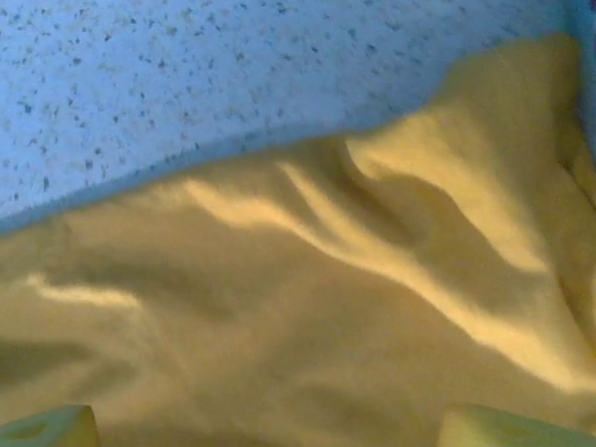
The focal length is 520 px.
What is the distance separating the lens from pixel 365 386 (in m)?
0.18

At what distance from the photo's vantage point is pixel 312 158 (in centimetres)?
17.8

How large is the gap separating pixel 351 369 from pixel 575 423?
7.1 centimetres

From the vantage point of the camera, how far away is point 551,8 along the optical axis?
0.18 meters

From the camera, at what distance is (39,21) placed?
0.669ft

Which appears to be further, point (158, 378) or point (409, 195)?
point (158, 378)

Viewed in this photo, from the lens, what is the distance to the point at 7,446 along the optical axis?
71mm

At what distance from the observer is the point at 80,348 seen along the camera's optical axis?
191 mm

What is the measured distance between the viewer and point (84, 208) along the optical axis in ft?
0.64

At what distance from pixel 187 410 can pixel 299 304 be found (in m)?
0.06

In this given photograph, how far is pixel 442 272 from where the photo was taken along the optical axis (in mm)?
164

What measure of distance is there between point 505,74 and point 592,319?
0.251ft

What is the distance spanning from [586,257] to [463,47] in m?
0.08

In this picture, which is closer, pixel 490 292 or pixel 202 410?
pixel 490 292

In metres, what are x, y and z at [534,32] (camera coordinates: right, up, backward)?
(0.077, 0.063, -0.178)

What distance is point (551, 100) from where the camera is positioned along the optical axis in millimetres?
161

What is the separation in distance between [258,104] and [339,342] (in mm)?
90

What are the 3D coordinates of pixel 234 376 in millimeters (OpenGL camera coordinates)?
(-23, -56, -187)

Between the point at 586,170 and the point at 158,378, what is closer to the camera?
the point at 586,170

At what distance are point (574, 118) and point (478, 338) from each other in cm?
7.5

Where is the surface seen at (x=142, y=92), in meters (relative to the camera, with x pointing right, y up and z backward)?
(-0.060, 0.050, -0.197)
